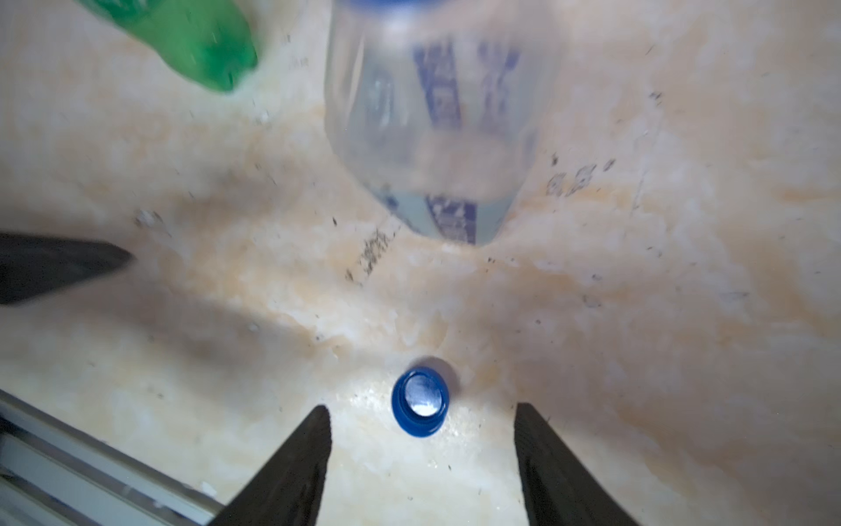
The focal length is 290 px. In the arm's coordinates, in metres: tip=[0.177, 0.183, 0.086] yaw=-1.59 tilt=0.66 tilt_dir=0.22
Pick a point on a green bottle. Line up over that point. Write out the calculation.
Green bottle: pixel (197, 33)
Spot straight below the gripper: (449, 375)
Error right in the image ≈ -0.151 m
Error up in the image ≈ 0.192 m
Image right, in the arm's axes = (cos(yaw), sin(yaw)) = (cos(-1.59), sin(-1.59)) = (-0.019, -1.000)
Image up, in the arm's axes = (-sin(yaw), cos(yaw)) = (1.000, -0.019)
Move = error right × image right + error up × image up = -0.151 × (-0.019, -1.000) + 0.192 × (1.000, -0.019) = (0.195, 0.147) m
New position = tip + move = (0.177, 0.183) + (0.195, 0.147) = (0.372, 0.330) m
Length of the move = √(0.195² + 0.147²) = 0.244 m
Lined up before the move (within 0.02 m)? 0.244 ≥ 0.02, so no
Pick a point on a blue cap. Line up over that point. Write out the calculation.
Blue cap: pixel (418, 395)
Spot straight below the gripper: (449, 375)
Error right in the image ≈ -0.017 m
Error up in the image ≈ -0.010 m
Image right, in the arm's axes = (cos(yaw), sin(yaw)) = (cos(-1.59), sin(-1.59)) = (-0.019, -1.000)
Image up, in the arm's axes = (-sin(yaw), cos(yaw)) = (1.000, -0.019)
Move = error right × image right + error up × image up = -0.017 × (-0.019, -1.000) + (-0.010) × (1.000, -0.019) = (-0.010, 0.017) m
New position = tip + move = (0.177, 0.183) + (-0.010, 0.017) = (0.167, 0.200) m
Length of the move = √((-0.010)² + 0.017²) = 0.01972 m
Lined up before the move (within 0.02 m)? 0.01972 < 0.02, so yes
